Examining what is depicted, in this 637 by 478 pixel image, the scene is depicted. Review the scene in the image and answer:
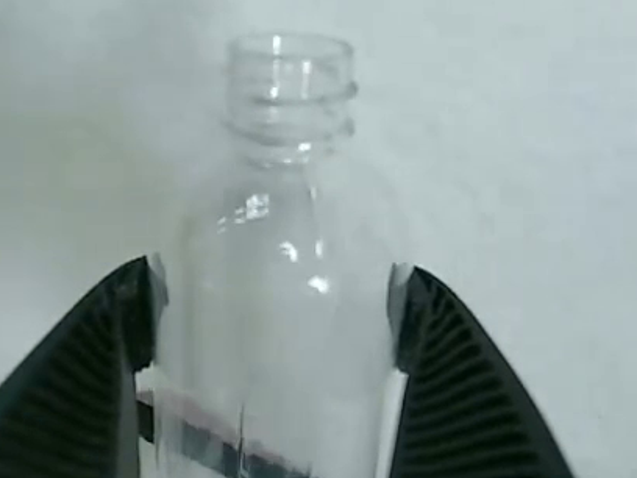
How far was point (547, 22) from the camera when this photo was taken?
15.1 cm

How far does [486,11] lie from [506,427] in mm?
91

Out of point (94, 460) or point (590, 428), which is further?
point (590, 428)

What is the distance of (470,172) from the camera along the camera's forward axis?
6.72 inches

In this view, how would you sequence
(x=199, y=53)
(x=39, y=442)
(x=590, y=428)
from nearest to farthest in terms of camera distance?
(x=39, y=442) < (x=199, y=53) < (x=590, y=428)

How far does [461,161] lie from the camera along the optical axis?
16.9 cm

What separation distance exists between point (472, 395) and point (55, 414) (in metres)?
0.057

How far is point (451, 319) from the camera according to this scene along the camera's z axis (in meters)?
0.119

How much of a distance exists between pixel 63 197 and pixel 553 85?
0.120 meters

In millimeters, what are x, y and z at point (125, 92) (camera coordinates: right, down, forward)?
(-44, -33, 159)

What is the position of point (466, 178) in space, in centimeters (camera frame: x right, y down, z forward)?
(3.6, -1.5, 17.1)

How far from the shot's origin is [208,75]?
15.5 centimetres

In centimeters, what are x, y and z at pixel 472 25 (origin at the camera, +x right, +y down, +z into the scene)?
(3.3, -4.5, 15.0)

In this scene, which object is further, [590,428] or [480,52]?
[590,428]

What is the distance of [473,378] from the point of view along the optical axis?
0.344ft

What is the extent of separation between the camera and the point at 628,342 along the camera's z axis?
20.1 centimetres

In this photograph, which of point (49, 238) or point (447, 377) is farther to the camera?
point (49, 238)

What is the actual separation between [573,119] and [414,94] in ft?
0.123

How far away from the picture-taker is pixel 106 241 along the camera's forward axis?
0.587 feet

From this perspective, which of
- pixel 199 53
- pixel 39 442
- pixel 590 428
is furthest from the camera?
pixel 590 428

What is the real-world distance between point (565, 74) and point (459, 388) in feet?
0.282

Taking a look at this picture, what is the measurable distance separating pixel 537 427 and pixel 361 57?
8.9cm

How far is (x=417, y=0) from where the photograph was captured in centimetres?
14.7
